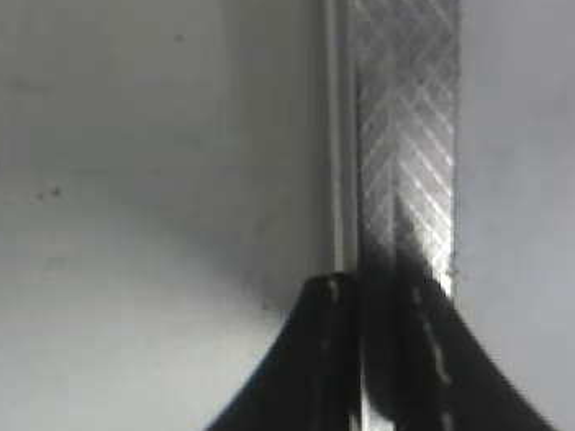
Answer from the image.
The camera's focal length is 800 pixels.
Estimate the camera's range to the spot at pixel (x=500, y=194). -> Around 14 centimetres.
Measure the straight-line distance from the spot at pixel (x=379, y=120) to the spot at pixel (x=547, y=27). -> The distance is about 4 centimetres.
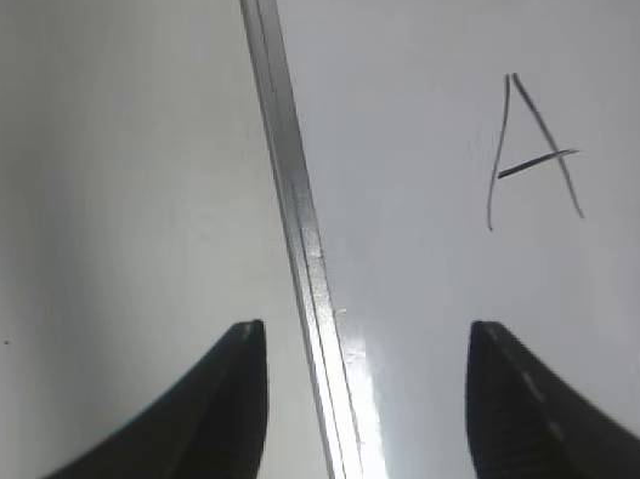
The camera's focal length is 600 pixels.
Estimate the camera's range to the spot at pixel (x=277, y=226). -> Around 40 centimetres.
Measure the straight-line distance from the spot at pixel (x=97, y=381) to the spot at pixel (x=151, y=188). -> The distance is about 12 centimetres.
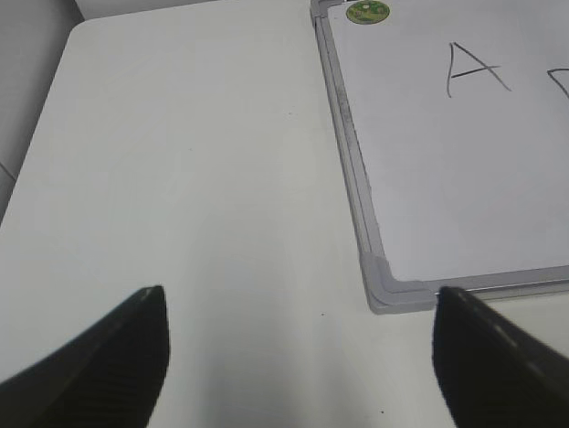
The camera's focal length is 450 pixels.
Estimate the camera's range to the spot at pixel (x=363, y=82). -> Around 50 centimetres.
Measure the straight-line distance from the spot at pixel (x=459, y=93) to the spot at pixel (x=520, y=186). -> The distance is about 13 centimetres.
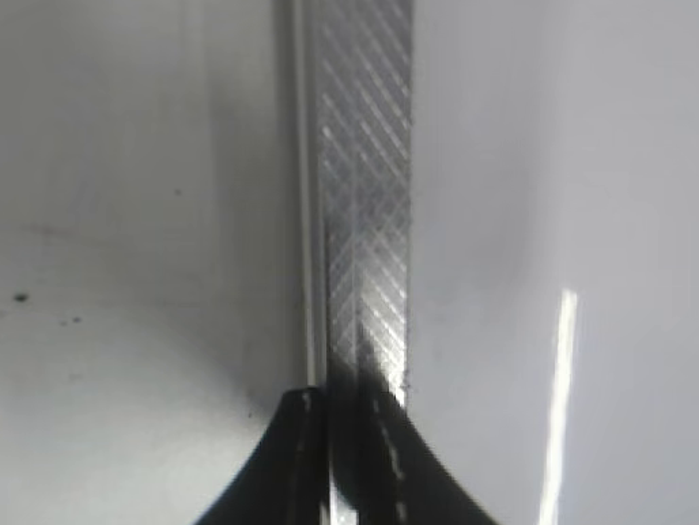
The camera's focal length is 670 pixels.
Estimate the camera's range to the spot at pixel (x=642, y=68). -> Around 14 centimetres.
Measure the straight-line distance from the spot at pixel (x=343, y=139) to the spot at pixel (x=642, y=68). -> The distance is about 7 centimetres.
